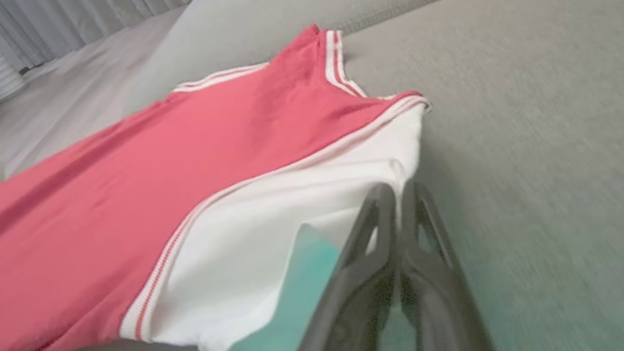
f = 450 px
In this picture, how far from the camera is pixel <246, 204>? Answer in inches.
around 6.6 in
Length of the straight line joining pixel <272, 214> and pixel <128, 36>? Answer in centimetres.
around 353.3 cm
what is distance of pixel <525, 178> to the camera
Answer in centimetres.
around 19.0 cm
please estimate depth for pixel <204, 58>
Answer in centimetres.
around 67.9 cm
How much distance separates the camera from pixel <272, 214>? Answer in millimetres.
around 157 mm
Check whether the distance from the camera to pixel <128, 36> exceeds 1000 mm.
yes
